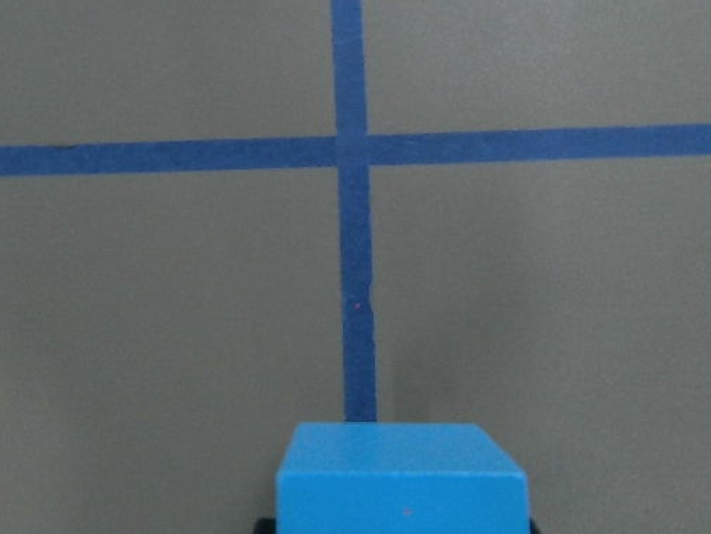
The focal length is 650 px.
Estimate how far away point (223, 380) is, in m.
0.200
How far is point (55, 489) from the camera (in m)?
0.199
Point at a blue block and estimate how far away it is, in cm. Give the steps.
Position in the image: (354, 480)
Endpoints: (277, 480), (525, 480)
Apparent span = 525 - 277 = 248 px
True span ~ 4.9 cm
Depth = focal length * true span / apparent span = 650 * 4.9 / 248 = 12.8 cm
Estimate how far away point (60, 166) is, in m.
0.209
